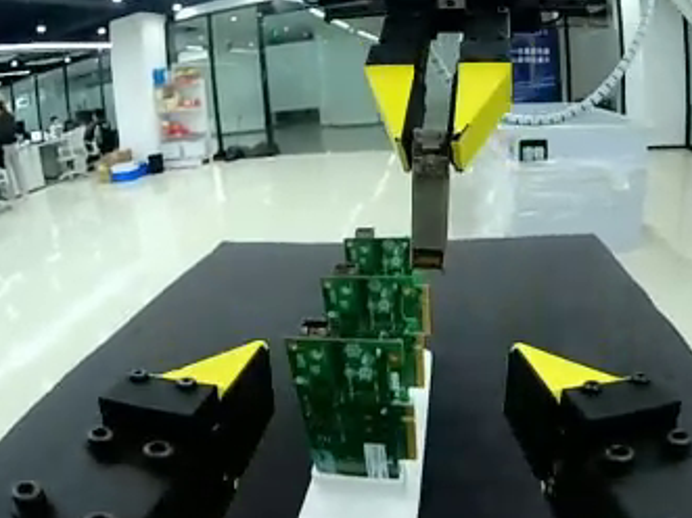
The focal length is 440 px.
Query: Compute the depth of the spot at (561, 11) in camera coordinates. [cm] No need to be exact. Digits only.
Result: 17
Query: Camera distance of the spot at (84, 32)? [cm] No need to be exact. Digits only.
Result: 527
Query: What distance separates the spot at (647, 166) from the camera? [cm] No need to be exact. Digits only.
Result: 204
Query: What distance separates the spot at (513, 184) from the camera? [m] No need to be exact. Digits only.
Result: 2.20
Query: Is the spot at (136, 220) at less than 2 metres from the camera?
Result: No
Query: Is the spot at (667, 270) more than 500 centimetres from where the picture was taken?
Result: No
